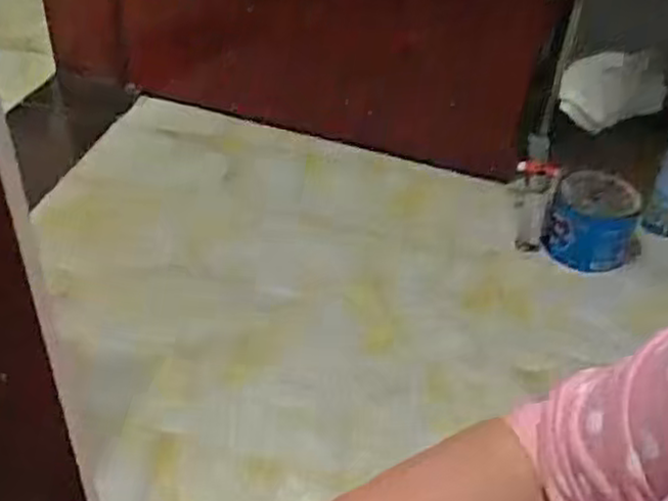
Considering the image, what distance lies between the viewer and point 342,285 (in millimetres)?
1604

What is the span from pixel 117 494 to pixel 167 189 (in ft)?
2.259

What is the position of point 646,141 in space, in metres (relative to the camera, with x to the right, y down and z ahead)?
(0.644, -0.226, 1.598)

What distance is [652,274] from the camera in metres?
1.535

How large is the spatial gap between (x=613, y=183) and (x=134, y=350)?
0.974 meters

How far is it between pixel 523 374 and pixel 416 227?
1.467 ft

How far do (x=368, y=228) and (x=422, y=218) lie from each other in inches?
4.60

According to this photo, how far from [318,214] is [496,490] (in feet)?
4.050

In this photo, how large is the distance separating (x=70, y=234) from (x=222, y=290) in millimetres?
326

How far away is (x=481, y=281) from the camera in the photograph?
149.8 cm

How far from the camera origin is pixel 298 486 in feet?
3.351

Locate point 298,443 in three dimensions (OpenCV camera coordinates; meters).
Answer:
(-0.051, 0.272, 1.062)

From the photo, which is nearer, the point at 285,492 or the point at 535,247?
the point at 285,492

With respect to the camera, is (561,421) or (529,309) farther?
(529,309)

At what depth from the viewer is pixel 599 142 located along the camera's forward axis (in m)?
1.596

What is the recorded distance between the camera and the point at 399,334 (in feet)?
4.319

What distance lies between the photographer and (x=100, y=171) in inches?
56.92

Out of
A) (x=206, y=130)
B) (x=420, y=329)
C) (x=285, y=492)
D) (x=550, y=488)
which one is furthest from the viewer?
(x=206, y=130)

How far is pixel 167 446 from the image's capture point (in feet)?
3.527

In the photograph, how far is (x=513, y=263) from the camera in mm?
1516

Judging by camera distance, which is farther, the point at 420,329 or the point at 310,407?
the point at 420,329

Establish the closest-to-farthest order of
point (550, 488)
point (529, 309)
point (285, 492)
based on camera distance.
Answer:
1. point (550, 488)
2. point (285, 492)
3. point (529, 309)

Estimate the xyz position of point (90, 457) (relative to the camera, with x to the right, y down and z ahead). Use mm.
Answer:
(-328, 279, 998)
